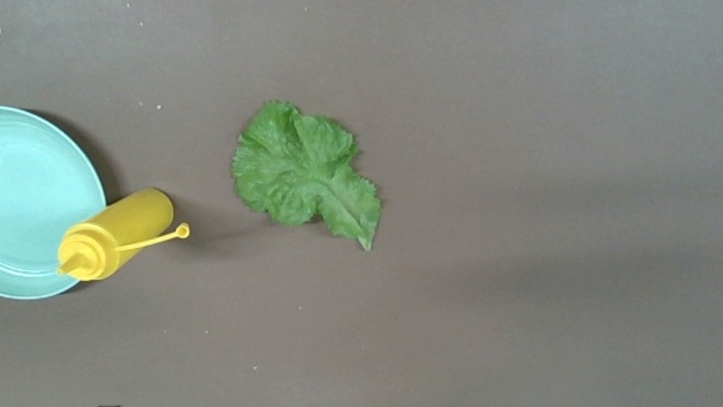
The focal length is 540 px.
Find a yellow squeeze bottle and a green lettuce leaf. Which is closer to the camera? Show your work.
Yellow squeeze bottle: pixel (99, 245), depth ≈ 40.2 cm
Green lettuce leaf: pixel (292, 162), depth ≈ 51.8 cm
Depths: 40.2 < 51.8
Closer to the camera: yellow squeeze bottle
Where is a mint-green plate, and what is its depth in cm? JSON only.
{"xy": [3, 183], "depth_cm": 54.5}
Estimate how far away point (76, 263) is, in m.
0.396
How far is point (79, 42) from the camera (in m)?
0.507
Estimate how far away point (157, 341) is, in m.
0.591
